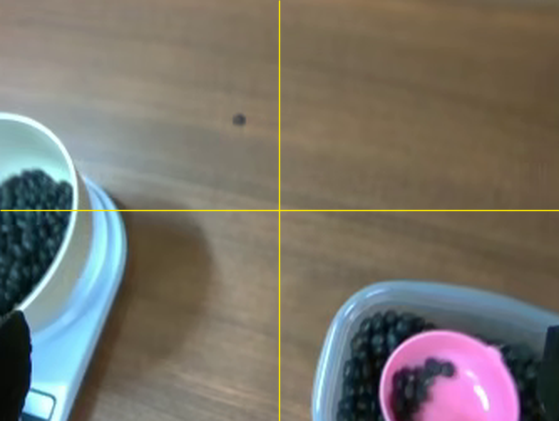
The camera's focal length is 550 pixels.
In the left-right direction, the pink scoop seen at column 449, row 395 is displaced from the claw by 0.092 meters to the right.
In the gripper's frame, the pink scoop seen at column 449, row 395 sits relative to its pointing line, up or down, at 0.198 meters down.
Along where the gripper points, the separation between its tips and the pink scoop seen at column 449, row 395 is 0.164 meters.
